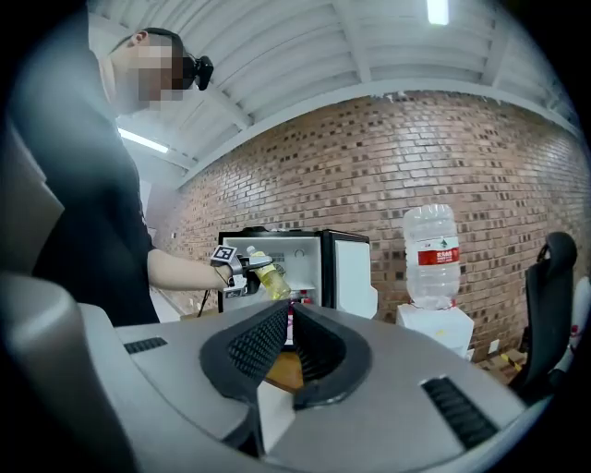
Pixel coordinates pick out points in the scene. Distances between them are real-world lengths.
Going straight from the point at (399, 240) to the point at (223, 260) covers 907 millimeters.
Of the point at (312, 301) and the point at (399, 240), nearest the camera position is the point at (312, 301).
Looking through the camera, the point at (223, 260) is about 376 millimeters away.
